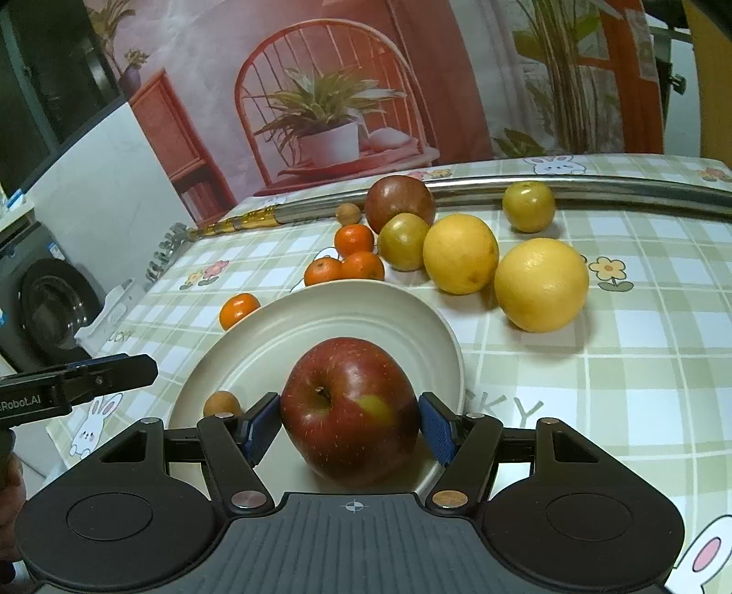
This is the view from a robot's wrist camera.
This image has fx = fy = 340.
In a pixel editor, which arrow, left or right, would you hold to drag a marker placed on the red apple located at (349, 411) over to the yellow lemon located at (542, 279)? right
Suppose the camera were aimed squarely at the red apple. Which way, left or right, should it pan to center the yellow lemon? right
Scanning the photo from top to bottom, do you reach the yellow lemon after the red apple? no
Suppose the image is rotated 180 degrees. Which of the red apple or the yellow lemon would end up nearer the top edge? the red apple
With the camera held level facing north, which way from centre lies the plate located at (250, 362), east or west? west
